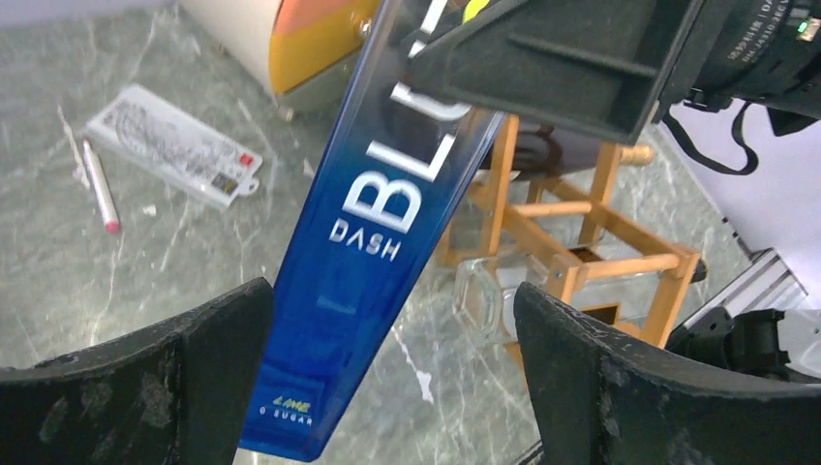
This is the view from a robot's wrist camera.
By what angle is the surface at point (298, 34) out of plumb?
1 degree

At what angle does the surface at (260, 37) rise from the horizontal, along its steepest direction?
82 degrees

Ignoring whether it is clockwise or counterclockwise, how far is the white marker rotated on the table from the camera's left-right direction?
63 degrees

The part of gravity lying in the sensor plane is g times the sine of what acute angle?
26 degrees

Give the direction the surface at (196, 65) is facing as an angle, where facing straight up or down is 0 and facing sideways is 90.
0 degrees

